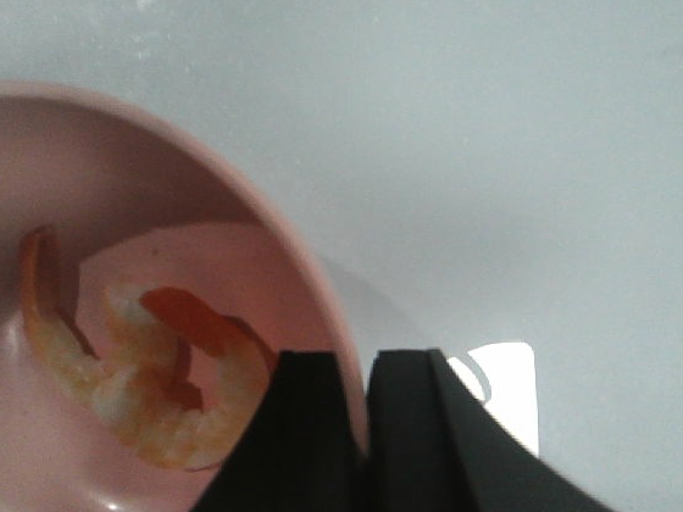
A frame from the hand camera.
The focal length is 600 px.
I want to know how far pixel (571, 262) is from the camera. 18.7 cm
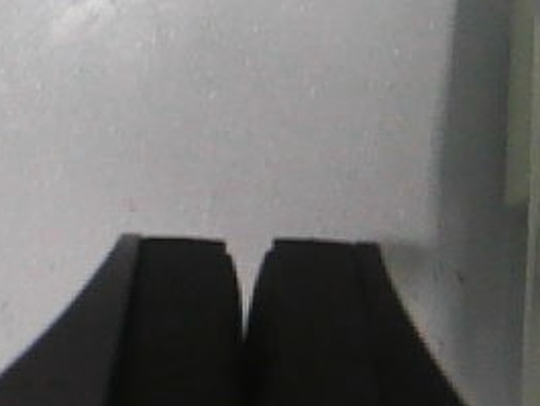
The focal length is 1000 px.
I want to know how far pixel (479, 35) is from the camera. 37.4 cm
